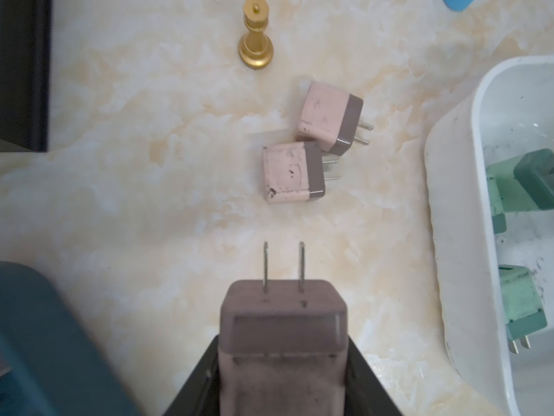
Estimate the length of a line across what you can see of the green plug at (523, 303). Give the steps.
Physical size: about 6.6 cm
Edges: (518, 266), (529, 347)
Size in pixels = sqrt((529 - 518)^2 + (347 - 266)^2) = 82 px
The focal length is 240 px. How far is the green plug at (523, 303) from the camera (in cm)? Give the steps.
Distance = focal length * physical size / size in pixels = 240 * 6.6 / 82 = 19.3 cm
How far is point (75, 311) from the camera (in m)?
0.176
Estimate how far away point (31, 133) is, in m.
0.176
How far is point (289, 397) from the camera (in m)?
0.073
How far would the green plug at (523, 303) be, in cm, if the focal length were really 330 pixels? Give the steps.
Distance = focal length * physical size / size in pixels = 330 * 6.6 / 82 = 26.6 cm
